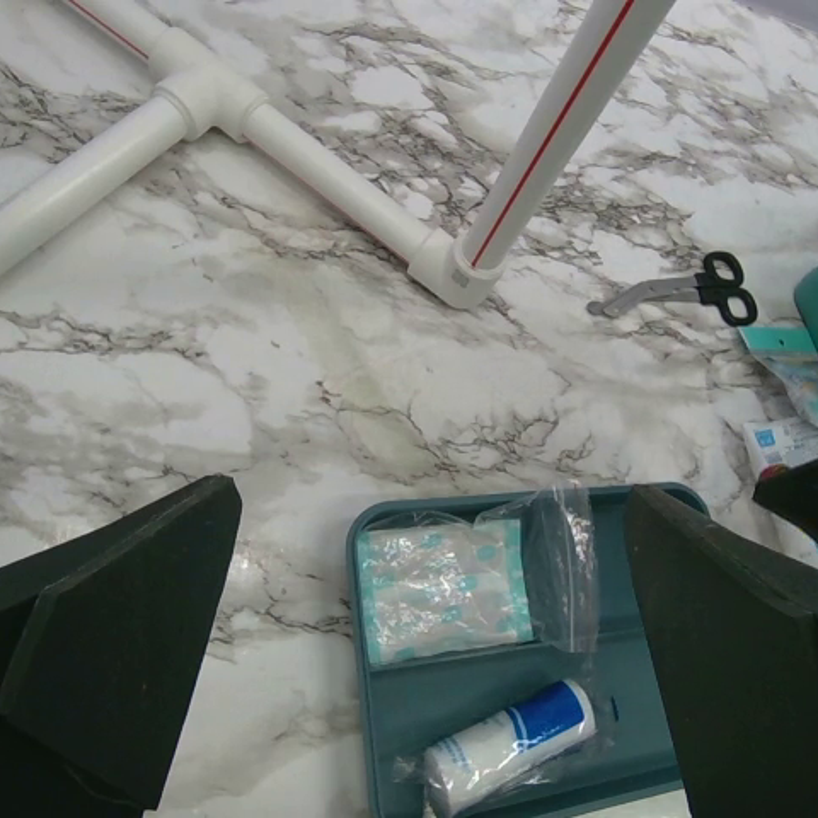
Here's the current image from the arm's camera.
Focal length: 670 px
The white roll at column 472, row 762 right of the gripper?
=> yes
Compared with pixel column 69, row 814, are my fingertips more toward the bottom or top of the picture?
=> top
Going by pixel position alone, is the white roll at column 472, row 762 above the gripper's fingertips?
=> no
